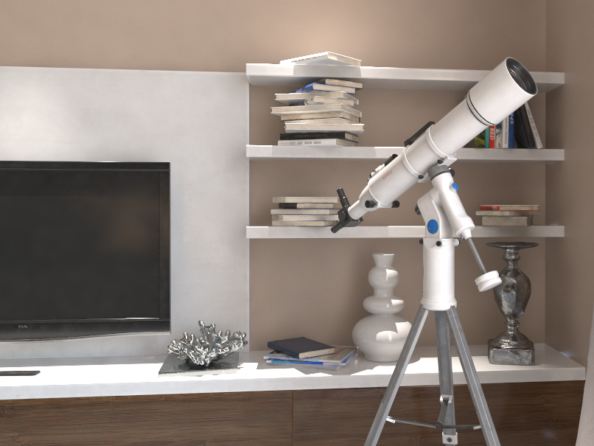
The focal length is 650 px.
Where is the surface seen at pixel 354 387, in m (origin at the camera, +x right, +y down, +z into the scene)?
(0.21, 0.62, 2.45)

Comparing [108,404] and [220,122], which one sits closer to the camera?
[108,404]

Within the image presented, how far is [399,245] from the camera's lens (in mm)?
2874

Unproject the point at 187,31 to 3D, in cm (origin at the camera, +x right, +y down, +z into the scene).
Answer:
(-46, -82, 287)

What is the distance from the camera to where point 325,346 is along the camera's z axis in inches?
105

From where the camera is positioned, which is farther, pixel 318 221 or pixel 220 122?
pixel 220 122

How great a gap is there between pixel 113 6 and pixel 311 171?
1081 millimetres

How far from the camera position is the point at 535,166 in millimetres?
2851

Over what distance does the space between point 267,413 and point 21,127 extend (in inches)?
60.8

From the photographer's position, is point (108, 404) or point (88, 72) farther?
point (88, 72)

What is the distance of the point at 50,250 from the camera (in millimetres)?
2726

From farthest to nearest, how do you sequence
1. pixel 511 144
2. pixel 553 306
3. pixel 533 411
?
pixel 553 306
pixel 511 144
pixel 533 411

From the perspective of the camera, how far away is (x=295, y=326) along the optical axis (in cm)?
290

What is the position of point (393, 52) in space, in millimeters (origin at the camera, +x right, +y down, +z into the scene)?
(428, -761, 2851)

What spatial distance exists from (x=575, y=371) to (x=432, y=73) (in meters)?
1.33

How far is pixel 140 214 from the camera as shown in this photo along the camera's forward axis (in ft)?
8.90

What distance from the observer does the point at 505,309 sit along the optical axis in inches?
100

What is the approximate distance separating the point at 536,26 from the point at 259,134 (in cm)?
135

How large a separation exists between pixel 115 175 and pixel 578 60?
6.28 feet

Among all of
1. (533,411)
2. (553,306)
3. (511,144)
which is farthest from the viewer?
(553,306)

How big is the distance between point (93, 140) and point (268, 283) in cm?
94

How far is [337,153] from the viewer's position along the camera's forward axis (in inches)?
104

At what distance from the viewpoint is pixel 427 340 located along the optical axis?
9.46ft
